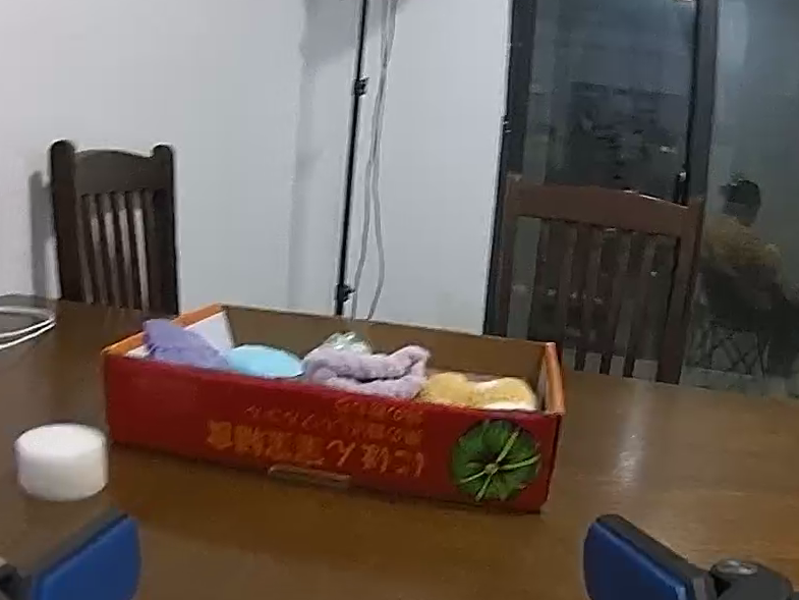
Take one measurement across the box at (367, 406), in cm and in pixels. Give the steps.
Real span ~ 32.0 cm
Opposite edges: (105, 375), (559, 430)
Span in the image = sqrt((559 - 105)**2 + (430 - 375)**2) = 457 px
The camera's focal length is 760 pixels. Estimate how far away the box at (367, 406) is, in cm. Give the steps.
Distance = focal length * real span / span in the image = 760 * 32.0 / 457 = 53.2 cm
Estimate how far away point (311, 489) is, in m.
0.507
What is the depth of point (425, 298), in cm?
224.1
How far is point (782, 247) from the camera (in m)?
2.067
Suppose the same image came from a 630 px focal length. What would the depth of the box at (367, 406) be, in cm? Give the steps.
Distance = focal length * real span / span in the image = 630 * 32.0 / 457 = 44.1 cm
